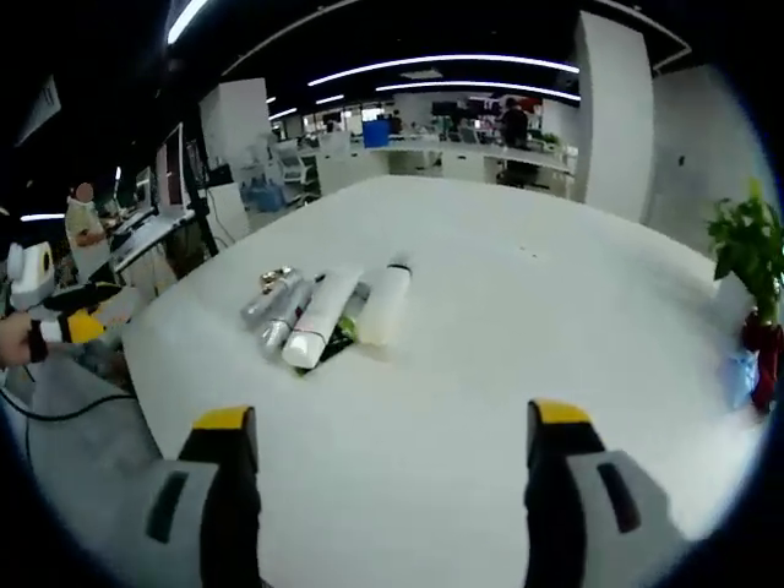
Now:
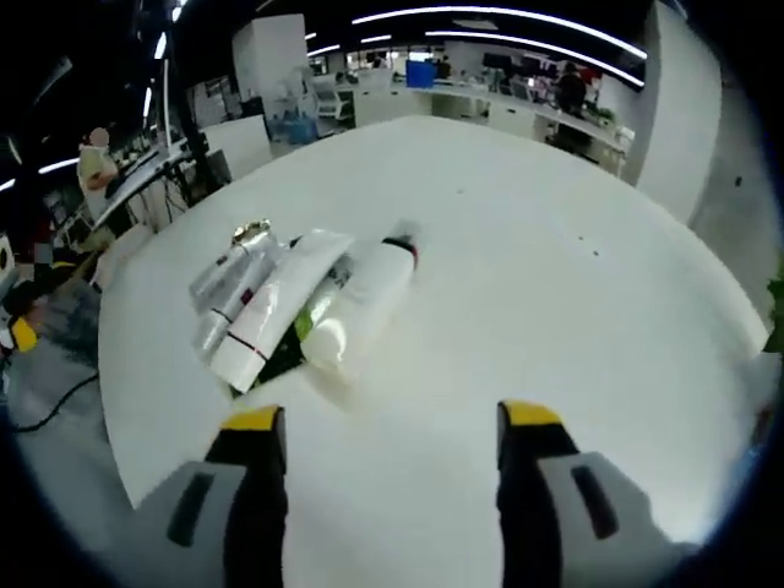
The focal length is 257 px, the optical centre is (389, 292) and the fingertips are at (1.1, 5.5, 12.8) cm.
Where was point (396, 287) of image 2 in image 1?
[403, 296]
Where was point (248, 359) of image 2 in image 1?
[316, 344]
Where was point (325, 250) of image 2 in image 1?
[349, 278]
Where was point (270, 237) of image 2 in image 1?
[298, 276]
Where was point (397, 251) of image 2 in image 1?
[399, 271]
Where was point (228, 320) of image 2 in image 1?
[288, 325]
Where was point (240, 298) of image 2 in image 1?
[295, 311]
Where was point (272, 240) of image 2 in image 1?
[301, 278]
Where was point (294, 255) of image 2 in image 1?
[328, 282]
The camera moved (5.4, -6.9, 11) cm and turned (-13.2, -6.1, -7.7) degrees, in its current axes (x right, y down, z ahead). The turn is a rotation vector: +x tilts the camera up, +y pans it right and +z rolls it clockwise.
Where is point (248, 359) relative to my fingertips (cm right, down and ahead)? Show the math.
Same point in image 1: (316, 344)
Lens distortion: too large to triangulate
Depth: about 16.8 cm
Right of the camera: about -10.7 cm
Down from the camera: about 5.1 cm
Offset = (right, down, depth) - fingertips = (-10.7, 5.1, 16.8) - (1.1, 5.5, 12.8) = (-11.8, -0.4, 4.0) cm
Would the fingertips close on that exact spot? no
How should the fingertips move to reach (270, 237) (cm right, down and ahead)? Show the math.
Same point in image 1: (298, 276)
Lens distortion: too large to triangulate
Depth: about 29.0 cm
Right of the camera: about -14.9 cm
Down from the camera: about -6.9 cm
Offset = (right, down, depth) - fingertips = (-14.9, -6.9, 29.0) - (1.1, 5.5, 12.8) = (-16.0, -12.4, 16.2) cm
Would the fingertips close on that exact spot? no
